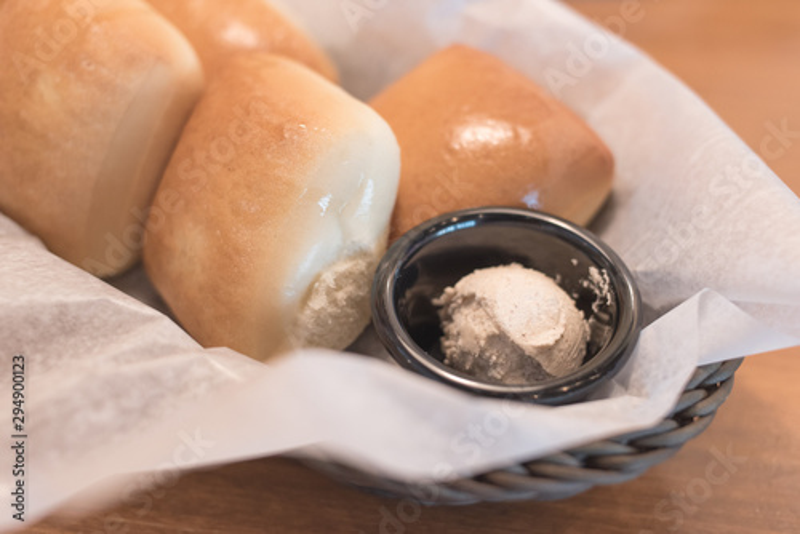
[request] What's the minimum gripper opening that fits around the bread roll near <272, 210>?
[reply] 5.8 cm, roughly.
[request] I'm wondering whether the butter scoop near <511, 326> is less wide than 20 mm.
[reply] no
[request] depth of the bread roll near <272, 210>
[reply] Estimated at 28.0 cm.
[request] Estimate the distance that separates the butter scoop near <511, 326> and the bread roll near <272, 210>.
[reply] roughly 6.6 cm
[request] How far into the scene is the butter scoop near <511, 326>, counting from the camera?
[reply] 27.3 cm.
